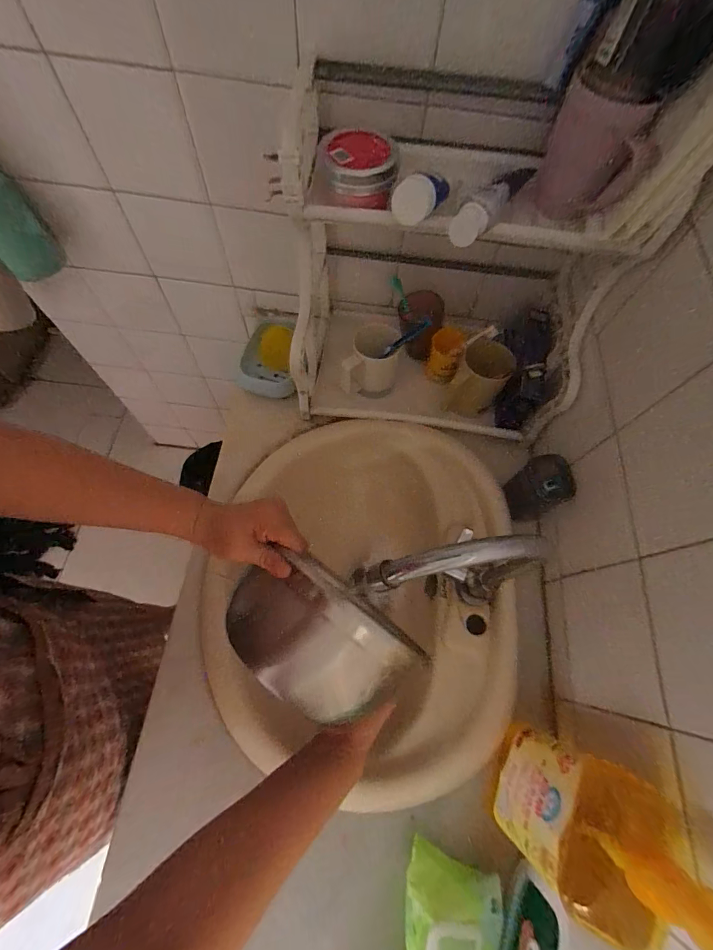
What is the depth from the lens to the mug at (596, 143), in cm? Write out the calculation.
Edge pixels: (614, 75), (560, 222)
Physical size across the line of sight ≈ 15.9 cm
Size in the image = √((614 − 560)² + (222 − 75)²) = 157 px
Focal length ≈ 380 px
Depth = focal length × physical size / size in the image = 380 × 15.9 / 157 = 38.5 cm
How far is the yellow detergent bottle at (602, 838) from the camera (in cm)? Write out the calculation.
Edge pixels: (519, 726), (700, 949)
Physical size across the line of sight ≈ 25.7 cm
Size in the image = √((700 − 519)² + (949 − 726)²) = 287 px
Depth = focal length × physical size / size in the image = 380 × 25.7 / 287 = 34.0 cm
